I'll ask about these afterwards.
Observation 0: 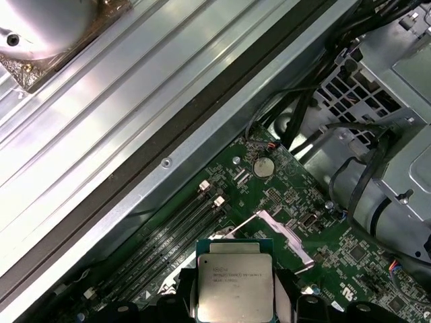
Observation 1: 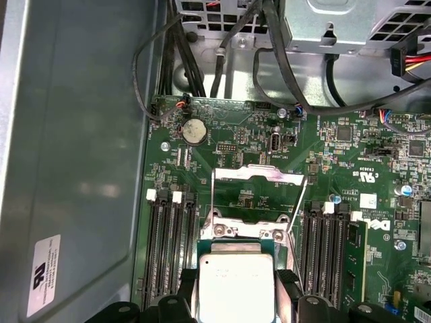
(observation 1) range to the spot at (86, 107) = 13.4 centimetres
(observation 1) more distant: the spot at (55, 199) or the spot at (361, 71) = The spot at (361, 71)
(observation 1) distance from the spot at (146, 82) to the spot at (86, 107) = 9.3 centimetres
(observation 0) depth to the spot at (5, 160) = 30.8 centimetres
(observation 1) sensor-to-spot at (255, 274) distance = 14.1 centimetres
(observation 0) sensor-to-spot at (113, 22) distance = 31.2 centimetres
